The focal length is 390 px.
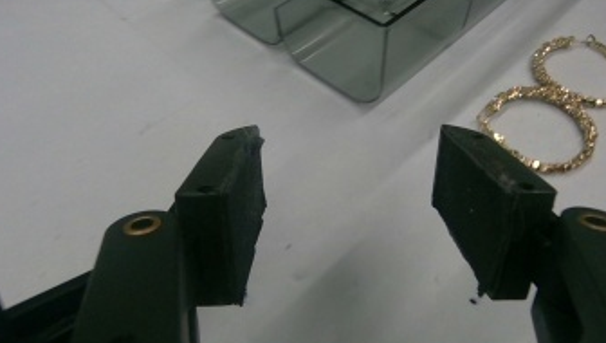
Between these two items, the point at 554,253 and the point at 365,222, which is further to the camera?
the point at 365,222

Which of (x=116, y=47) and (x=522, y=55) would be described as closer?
(x=522, y=55)

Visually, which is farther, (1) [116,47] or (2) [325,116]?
(1) [116,47]

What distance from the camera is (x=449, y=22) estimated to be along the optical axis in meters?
0.168

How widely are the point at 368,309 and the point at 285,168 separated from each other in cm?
6.2

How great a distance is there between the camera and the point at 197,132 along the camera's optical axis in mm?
170

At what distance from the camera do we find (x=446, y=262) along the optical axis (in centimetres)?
12.7

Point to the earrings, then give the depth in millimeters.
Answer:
(560,101), 161 millimeters

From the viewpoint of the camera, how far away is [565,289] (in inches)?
2.62

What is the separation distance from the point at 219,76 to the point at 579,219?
16.0 centimetres

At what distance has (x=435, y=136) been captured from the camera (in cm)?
15.8

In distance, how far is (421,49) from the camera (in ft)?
0.541

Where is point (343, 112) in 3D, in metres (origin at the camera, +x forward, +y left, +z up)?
(0.170, -0.018, 0.025)

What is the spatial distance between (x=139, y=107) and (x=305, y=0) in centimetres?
8.8

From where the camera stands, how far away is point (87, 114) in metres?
0.183

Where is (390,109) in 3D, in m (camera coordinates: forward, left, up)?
(0.168, -0.038, 0.027)

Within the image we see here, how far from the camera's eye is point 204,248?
0.078 metres

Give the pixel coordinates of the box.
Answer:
(350, 20)

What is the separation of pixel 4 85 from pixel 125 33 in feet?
0.201
